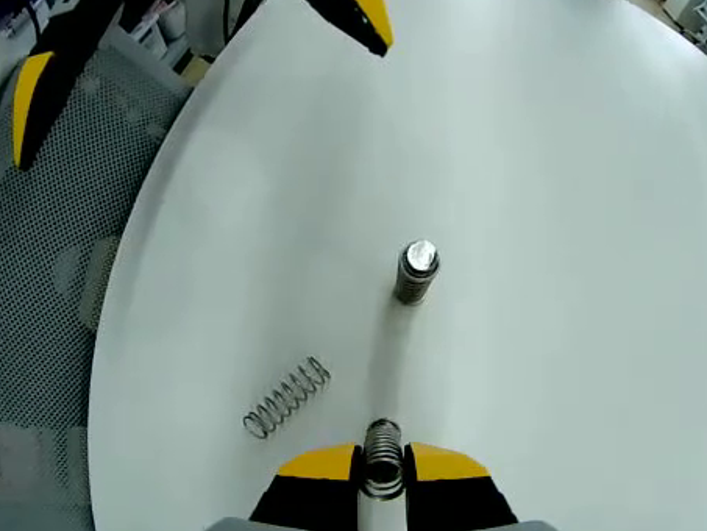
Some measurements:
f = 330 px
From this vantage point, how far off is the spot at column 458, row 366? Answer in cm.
15.6 cm.
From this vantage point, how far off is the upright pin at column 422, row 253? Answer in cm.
11.5 cm.
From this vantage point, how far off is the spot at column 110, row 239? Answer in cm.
21.7 cm.
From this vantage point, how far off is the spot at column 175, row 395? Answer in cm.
16.5 cm.
